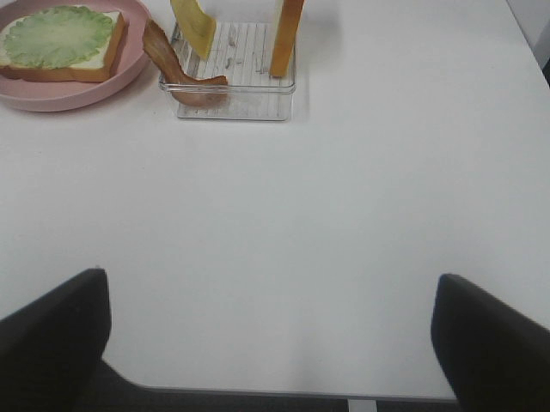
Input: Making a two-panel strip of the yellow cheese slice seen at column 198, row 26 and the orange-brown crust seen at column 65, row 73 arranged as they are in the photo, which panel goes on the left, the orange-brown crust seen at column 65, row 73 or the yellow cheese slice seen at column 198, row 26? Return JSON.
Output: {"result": "the orange-brown crust"}
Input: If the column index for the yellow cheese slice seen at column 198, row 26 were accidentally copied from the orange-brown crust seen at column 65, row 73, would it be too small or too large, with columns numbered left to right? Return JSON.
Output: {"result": "too small"}
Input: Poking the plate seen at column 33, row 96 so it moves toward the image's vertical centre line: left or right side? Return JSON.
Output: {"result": "left"}
